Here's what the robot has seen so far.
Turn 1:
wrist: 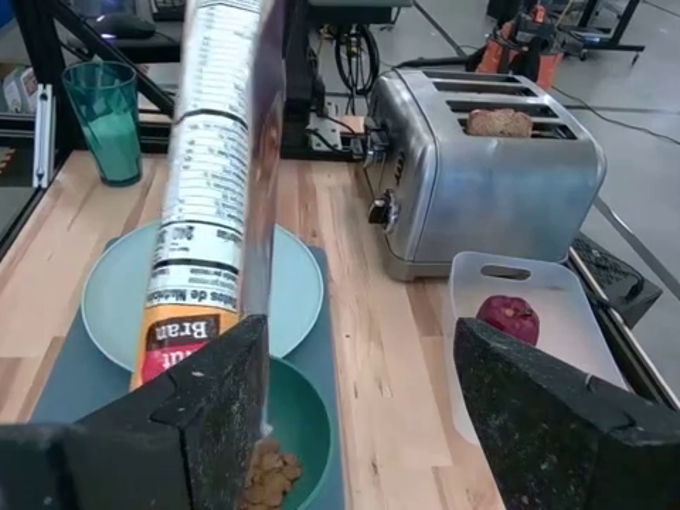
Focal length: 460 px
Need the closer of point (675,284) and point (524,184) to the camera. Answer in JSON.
{"value": "point (524,184)"}

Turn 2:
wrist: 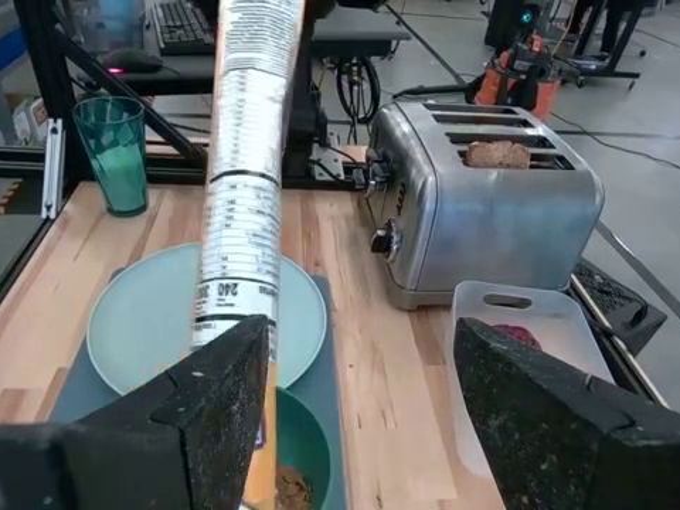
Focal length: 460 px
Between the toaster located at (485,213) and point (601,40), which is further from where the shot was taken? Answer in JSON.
{"value": "point (601,40)"}

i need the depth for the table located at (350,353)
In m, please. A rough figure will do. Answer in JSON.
{"value_m": 0.54}

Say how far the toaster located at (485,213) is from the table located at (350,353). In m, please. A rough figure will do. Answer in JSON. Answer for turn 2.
{"value_m": 0.22}

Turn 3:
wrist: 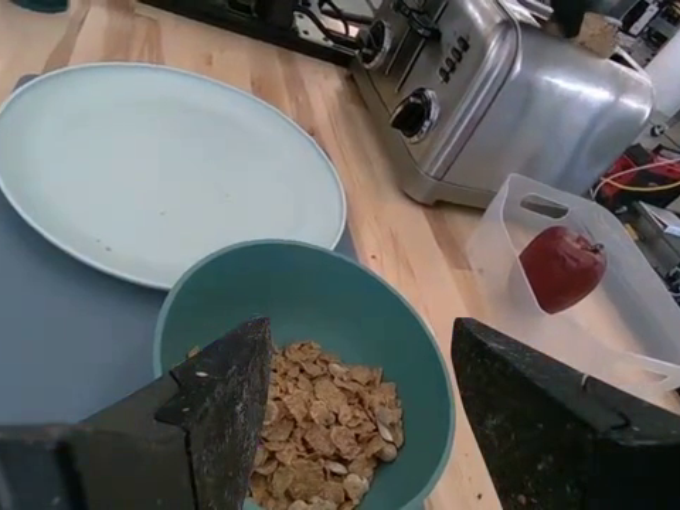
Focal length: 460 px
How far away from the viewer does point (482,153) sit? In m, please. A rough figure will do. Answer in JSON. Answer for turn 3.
{"value_m": 0.46}

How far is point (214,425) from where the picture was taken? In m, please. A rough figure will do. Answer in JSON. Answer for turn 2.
{"value_m": 0.07}

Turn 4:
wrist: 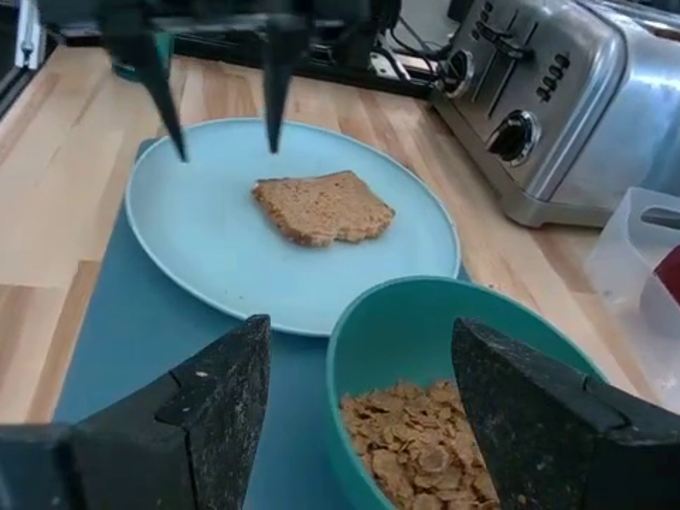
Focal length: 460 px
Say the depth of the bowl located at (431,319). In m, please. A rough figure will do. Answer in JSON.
{"value_m": 0.27}

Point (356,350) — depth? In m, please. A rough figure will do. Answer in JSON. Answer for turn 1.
{"value_m": 0.51}

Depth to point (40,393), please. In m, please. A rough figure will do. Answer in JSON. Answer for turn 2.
{"value_m": 0.45}

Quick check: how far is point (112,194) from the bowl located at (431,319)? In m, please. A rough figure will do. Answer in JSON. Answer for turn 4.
{"value_m": 0.26}

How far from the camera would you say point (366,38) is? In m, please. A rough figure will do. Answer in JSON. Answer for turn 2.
{"value_m": 1.21}

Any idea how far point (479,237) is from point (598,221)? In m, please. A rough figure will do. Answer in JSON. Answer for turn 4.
{"value_m": 0.14}

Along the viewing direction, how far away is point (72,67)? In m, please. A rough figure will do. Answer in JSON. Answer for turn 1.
{"value_m": 0.62}

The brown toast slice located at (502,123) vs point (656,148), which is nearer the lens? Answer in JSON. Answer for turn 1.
{"value": "brown toast slice located at (502,123)"}

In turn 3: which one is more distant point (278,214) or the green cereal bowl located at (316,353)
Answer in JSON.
{"value": "point (278,214)"}

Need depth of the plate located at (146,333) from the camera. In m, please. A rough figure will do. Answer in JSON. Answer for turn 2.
{"value_m": 0.52}

